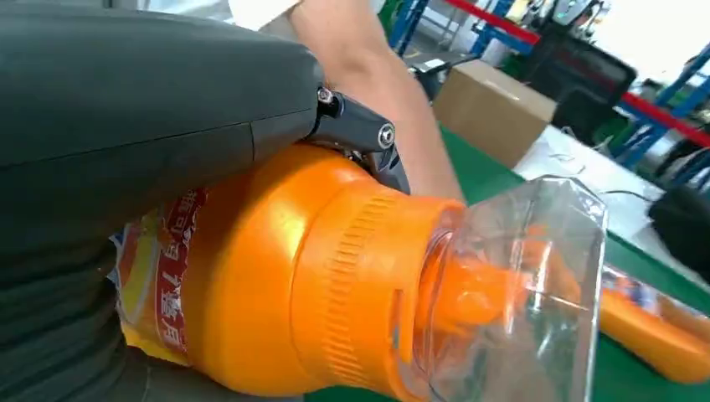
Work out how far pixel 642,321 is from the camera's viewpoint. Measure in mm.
382 mm, roughly.

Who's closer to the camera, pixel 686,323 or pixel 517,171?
Pixel 686,323 sits closer.

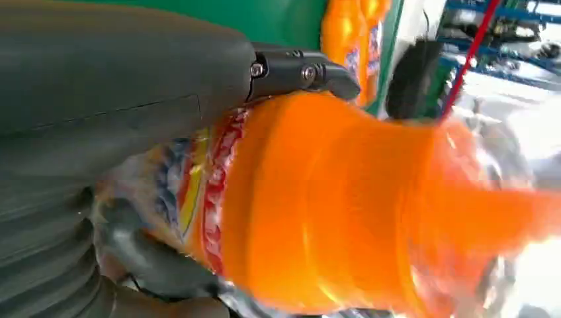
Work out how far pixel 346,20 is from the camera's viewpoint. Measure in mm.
465 mm, roughly.

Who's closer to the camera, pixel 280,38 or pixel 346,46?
Pixel 280,38 sits closer.

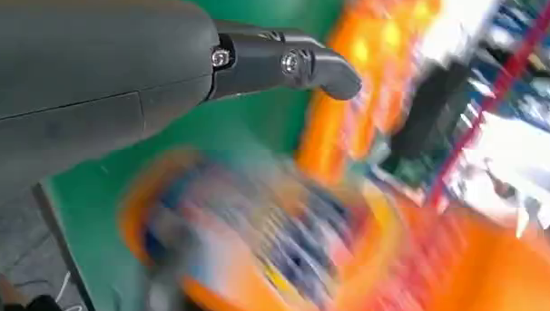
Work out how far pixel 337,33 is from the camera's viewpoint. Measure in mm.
477 mm, roughly.

